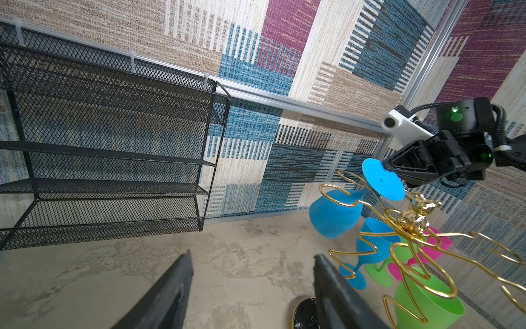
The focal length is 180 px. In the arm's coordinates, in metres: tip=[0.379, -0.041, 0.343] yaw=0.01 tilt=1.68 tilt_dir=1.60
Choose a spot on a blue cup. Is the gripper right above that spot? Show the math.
Blue cup: pixel (333, 218)
Going straight down, the gripper lands: below the picture
Error right in the picture ≈ 0.193 m
Error up in the picture ≈ 0.229 m
Picture right, in the arm's axes = (cos(yaw), sin(yaw)) = (cos(0.01), sin(0.01)) = (1.000, 0.010)
Picture up, in the arm's axes = (-sin(yaw), cos(yaw)) = (-0.010, 1.000)
Move = error right × picture right + error up × picture up = 0.193 × (1.000, 0.010) + 0.229 × (-0.010, 1.000) = (0.191, 0.231) m
New position = tip + move = (0.379, -0.041) + (0.191, 0.231) = (0.570, 0.190) m
Length of the move = √(0.191² + 0.231²) = 0.300 m
Lined up (within 0.02 m)? 0.300 ≥ 0.02, so no
